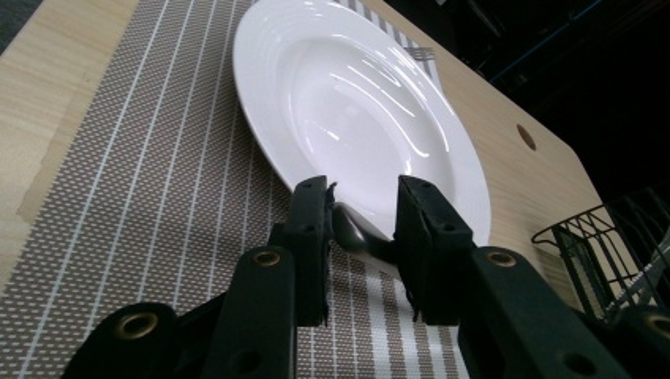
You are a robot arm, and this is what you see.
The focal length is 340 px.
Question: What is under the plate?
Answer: A woven placemat and striped cloth

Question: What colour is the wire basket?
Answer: The wire basket is black.

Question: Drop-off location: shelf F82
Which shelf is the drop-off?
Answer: The drop-off is shelf F82.

Question: Estimate the real-world distance between the point at 160,243 and the spot located at 356,229. Tell me briefly.
Answer: That's roughly 87 mm.

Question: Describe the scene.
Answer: A black gripper holds a shiny metal object in front of an empty white plate. The plate rests on a grey-brown woven mat and a striped cloth on a light wooden table. A fork's tines show beyond the plate, and a black wire basket is at the right.

